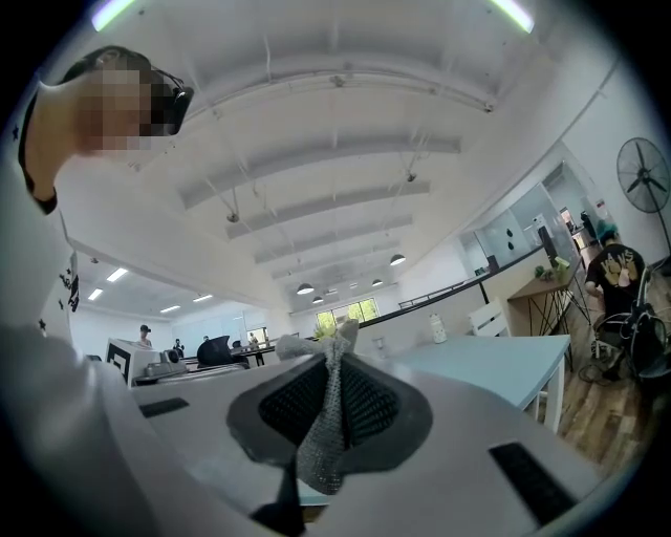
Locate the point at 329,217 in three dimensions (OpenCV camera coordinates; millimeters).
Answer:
(-163, -1500, 4130)

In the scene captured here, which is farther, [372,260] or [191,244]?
[372,260]

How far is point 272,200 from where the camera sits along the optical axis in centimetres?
303.4

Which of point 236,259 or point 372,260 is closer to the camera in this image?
point 236,259

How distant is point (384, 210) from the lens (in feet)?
14.591

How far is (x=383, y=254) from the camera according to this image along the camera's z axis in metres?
6.556

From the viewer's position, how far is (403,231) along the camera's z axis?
561.8 cm

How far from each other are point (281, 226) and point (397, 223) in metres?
3.754

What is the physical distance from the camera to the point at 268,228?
145.38 inches

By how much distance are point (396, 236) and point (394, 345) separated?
5675 millimetres

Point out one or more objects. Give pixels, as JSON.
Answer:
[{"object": "grey cloth", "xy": [321, 434]}]

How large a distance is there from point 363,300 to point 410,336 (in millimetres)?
5461

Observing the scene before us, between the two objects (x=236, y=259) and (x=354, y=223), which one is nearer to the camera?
(x=236, y=259)

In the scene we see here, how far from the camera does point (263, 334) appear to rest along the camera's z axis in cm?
454.5

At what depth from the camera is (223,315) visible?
182.33 inches

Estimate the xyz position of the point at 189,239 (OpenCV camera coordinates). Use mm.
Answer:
(-2708, -620, 2273)

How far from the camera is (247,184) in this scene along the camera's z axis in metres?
2.220

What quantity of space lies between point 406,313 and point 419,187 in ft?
13.875
